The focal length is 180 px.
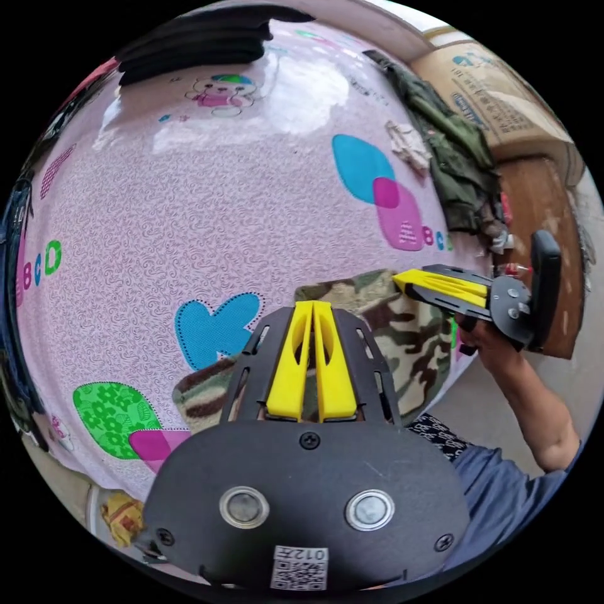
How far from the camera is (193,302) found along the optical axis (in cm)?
15.4

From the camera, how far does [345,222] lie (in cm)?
21.3

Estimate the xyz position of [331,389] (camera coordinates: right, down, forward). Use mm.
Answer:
(12, 35, 69)

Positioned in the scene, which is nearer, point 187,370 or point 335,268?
point 187,370

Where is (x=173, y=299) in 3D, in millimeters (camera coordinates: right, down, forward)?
(-125, -8, 146)

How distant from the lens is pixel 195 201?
0.142m

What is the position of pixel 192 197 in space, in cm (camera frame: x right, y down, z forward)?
(-11.2, -11.1, 14.0)

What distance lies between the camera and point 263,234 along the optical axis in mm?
175

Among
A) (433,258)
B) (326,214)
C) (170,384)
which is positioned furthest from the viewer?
(433,258)

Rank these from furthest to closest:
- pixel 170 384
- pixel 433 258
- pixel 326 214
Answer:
pixel 433 258
pixel 326 214
pixel 170 384

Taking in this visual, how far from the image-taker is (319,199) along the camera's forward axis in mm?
196

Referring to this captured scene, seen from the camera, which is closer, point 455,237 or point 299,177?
point 299,177

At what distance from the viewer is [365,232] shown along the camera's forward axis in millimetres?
226

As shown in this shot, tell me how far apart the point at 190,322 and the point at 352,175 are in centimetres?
28.1

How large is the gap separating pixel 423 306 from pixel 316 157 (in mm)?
272

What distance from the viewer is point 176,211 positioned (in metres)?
0.136

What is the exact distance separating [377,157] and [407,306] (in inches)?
10.27

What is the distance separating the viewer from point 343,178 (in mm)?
206

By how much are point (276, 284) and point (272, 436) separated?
0.154 m

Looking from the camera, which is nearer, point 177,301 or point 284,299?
point 177,301

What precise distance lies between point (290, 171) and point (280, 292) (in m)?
0.148

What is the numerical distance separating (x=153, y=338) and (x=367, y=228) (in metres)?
0.294

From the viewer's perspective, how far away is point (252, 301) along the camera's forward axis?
0.177 metres
